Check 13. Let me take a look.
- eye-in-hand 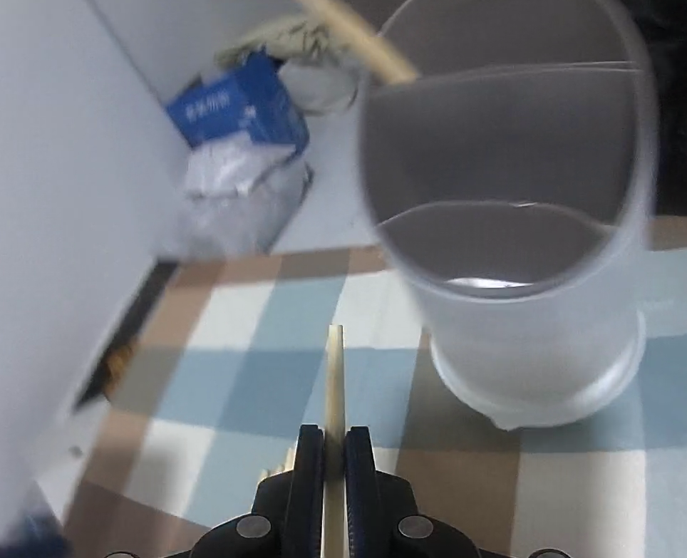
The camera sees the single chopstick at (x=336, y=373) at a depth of 12.8 cm.
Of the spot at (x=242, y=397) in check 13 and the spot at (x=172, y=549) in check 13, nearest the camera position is the spot at (x=172, y=549) in check 13.
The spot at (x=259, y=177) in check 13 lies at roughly 113.2 cm from the camera.
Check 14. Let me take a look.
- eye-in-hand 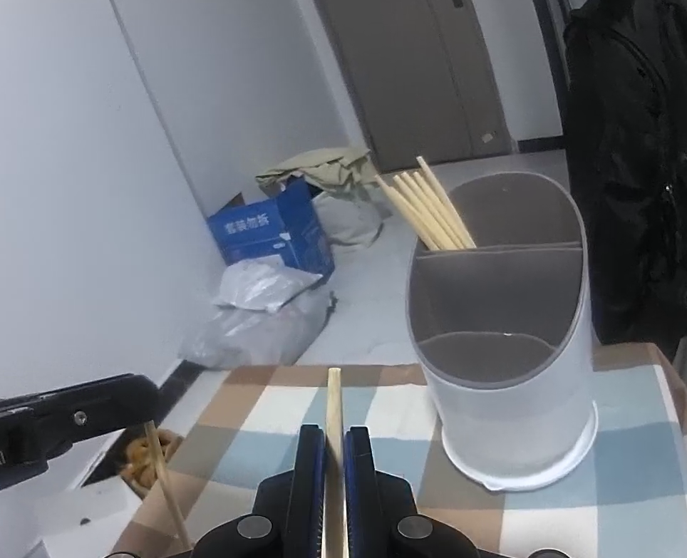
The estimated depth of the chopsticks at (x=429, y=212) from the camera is 27.2 cm.
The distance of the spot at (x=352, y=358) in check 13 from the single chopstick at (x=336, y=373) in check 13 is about 13.9 cm.
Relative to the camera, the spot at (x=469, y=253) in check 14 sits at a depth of 25.3 cm.
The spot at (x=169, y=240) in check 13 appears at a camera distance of 113.4 cm.
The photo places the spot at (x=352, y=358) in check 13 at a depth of 26.5 cm.
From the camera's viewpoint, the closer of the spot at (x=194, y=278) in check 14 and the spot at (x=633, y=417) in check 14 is the spot at (x=633, y=417) in check 14.
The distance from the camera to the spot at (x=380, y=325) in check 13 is 27.3 cm.
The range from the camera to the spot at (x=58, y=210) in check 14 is 91.1 cm.
